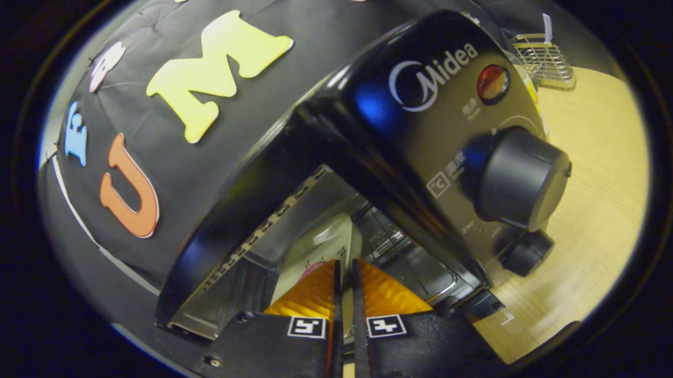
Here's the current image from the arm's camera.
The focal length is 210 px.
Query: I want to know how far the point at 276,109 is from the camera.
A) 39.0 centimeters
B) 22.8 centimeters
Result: A)
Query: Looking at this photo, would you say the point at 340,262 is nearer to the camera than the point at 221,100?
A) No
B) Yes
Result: B)
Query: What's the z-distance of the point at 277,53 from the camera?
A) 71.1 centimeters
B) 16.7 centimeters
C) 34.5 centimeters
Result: C)
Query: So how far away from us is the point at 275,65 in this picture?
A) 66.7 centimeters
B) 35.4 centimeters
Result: B)
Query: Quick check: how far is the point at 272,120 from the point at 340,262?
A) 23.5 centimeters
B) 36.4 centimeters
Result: B)
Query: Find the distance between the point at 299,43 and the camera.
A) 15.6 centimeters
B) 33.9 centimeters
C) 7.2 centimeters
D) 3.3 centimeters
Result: B)
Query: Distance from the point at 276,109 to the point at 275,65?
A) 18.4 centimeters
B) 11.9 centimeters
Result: B)
